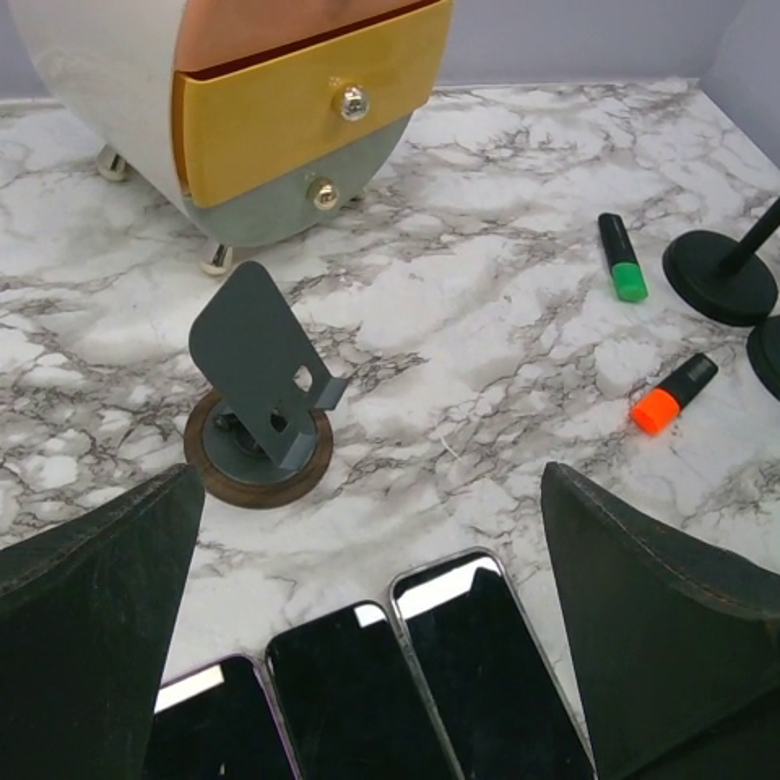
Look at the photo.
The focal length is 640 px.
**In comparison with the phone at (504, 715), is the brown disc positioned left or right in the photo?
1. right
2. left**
2

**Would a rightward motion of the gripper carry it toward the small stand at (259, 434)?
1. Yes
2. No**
2

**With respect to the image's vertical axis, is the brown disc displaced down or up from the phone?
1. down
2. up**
2

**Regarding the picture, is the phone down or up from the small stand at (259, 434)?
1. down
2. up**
1

